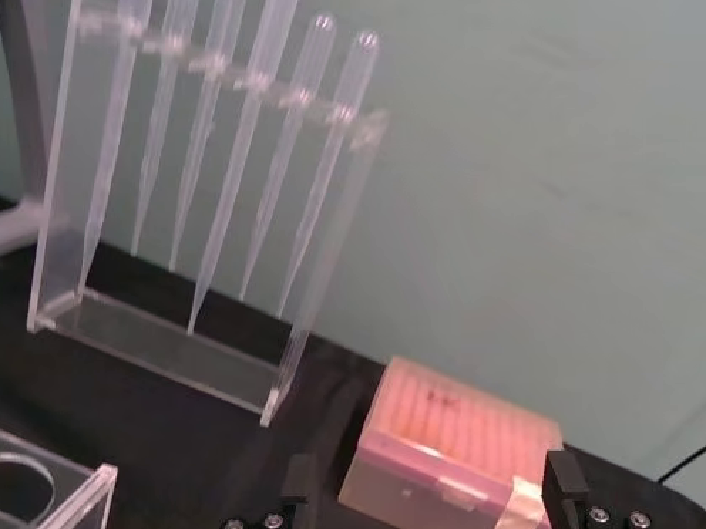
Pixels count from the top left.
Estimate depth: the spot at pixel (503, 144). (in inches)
Around 25.8 in.
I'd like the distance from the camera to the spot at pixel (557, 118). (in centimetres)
63.3 cm, roughly.
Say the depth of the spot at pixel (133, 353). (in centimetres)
Maybe 35.0 cm.
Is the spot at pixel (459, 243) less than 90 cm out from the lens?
Yes.
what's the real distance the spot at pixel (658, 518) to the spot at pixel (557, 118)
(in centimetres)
I'd say 43.1 cm.
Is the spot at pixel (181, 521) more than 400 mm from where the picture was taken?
No.
